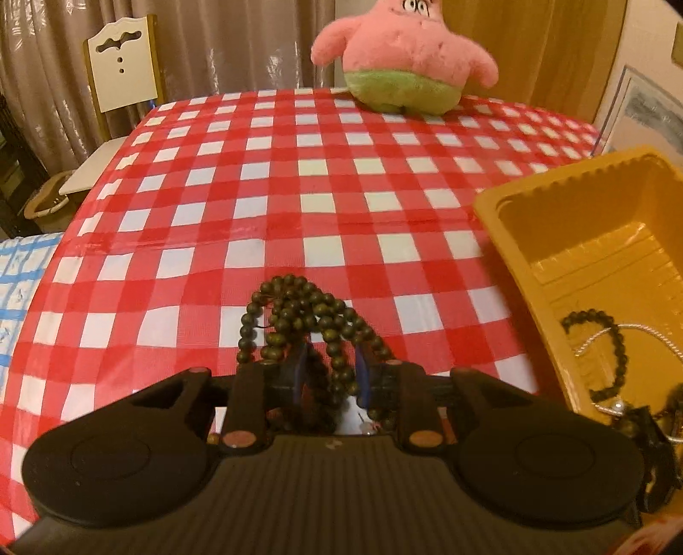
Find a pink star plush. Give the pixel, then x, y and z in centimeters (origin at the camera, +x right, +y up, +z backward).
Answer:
[401,64], at (7.7, 23.0, -29.6)

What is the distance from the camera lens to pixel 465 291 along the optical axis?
0.202m

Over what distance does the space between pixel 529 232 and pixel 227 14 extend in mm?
1299

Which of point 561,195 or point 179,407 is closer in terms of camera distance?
point 179,407

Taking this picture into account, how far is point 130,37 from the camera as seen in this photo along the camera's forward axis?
30.76 inches

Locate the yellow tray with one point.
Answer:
(512, 239)

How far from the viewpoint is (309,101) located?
39.0 centimetres

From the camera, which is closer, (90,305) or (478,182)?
(90,305)

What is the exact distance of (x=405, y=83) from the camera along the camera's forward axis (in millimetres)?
315

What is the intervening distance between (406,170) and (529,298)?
0.612 ft

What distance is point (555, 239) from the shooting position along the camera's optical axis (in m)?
0.196

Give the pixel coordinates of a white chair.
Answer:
(122,64)

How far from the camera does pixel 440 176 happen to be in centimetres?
28.5

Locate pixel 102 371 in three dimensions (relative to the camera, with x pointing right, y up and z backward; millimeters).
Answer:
(-143, -63, -152)

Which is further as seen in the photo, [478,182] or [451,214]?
[478,182]

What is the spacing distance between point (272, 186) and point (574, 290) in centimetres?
26.0

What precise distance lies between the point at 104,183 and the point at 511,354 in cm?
40.4

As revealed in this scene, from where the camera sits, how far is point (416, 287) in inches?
8.01

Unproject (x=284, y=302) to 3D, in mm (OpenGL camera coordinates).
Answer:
(-28, -18, -180)

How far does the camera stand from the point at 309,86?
115.4 centimetres
